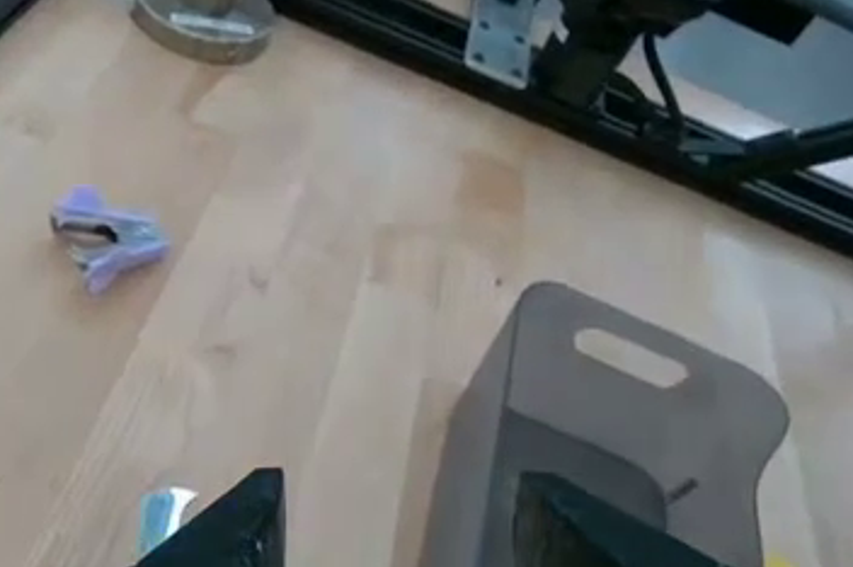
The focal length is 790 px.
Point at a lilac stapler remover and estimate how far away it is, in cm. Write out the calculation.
Location: (117, 241)
Opposite edges: (82, 186), (128, 266)
Size in the image = sqrt((128 - 82)**2 + (266 - 186)**2) = 92 px
Real size ~ 4.6 cm
Distance = focal length * real size / size in the image = 790 * 4.6 / 92 = 39.5 cm
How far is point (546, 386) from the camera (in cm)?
39.5
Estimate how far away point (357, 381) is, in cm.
39.7
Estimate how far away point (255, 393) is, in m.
0.37
